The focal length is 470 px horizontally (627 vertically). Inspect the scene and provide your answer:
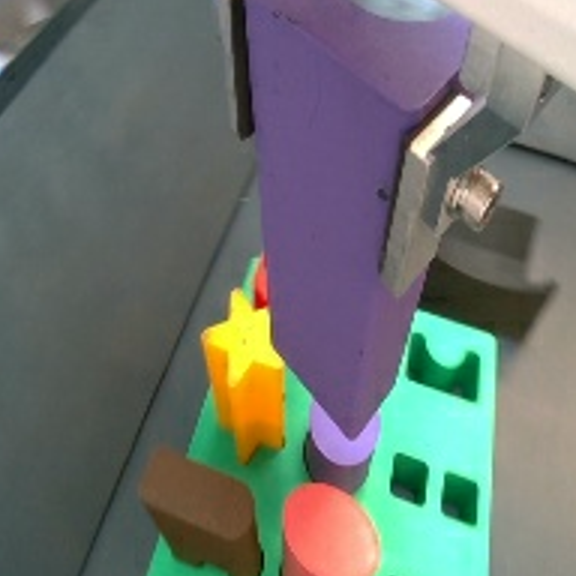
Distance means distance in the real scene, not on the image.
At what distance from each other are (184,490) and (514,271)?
1.310 ft

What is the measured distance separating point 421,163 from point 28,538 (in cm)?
35.7

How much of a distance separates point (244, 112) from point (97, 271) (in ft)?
0.947

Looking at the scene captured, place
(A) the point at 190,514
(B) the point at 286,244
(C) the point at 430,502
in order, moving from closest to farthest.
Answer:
(B) the point at 286,244 < (A) the point at 190,514 < (C) the point at 430,502

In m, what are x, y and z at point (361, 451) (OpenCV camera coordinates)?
(0.049, 0.082, 0.315)

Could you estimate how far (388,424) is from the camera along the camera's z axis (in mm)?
377

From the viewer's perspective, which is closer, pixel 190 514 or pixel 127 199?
pixel 190 514

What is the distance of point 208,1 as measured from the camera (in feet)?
1.786

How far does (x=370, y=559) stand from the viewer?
0.239 m

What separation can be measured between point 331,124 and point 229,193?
402 millimetres

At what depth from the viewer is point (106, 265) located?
1.359 feet

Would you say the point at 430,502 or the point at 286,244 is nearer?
the point at 286,244

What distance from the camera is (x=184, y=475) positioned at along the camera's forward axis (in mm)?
256

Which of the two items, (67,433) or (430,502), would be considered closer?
(430,502)

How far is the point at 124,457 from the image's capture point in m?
0.406

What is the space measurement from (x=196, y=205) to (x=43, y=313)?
0.177m

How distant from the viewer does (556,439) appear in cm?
42.4

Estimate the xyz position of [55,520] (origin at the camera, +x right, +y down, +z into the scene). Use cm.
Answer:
(-17.7, 13.3, 36.0)

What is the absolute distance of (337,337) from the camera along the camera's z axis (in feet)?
0.671

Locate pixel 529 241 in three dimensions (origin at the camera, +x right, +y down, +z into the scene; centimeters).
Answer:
(26.1, -3.8, 50.0)

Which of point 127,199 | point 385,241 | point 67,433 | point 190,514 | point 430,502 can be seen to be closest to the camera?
point 385,241

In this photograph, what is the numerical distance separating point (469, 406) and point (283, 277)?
23.9 centimetres

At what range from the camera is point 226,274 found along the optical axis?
0.503 m
